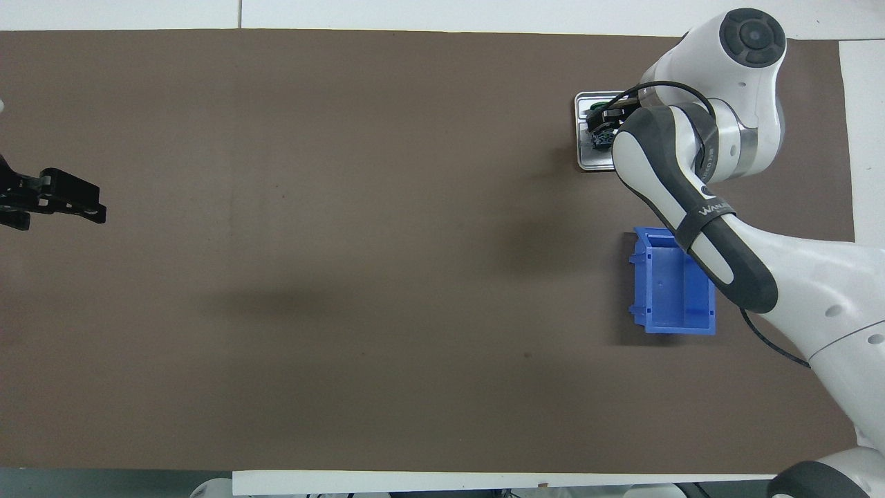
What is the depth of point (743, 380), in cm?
84.0
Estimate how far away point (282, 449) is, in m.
0.818
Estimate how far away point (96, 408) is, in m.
0.817
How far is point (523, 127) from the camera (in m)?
0.877
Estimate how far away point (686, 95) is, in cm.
55.6
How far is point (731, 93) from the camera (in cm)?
50.5
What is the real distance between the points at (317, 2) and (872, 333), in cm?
93.4
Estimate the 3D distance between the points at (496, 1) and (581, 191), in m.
0.393
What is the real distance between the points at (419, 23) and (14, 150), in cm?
78.1
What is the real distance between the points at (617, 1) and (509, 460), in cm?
86.3
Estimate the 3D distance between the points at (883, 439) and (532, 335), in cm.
50.8
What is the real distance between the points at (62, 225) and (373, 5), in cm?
69.2
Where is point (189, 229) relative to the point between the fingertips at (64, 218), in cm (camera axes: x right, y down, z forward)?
-0.7, 0.2, 28.7
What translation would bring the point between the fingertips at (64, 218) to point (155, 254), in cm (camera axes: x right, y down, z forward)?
-6.6, 4.7, 28.5
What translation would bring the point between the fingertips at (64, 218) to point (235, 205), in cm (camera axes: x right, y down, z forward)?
7.4, -4.1, 29.2
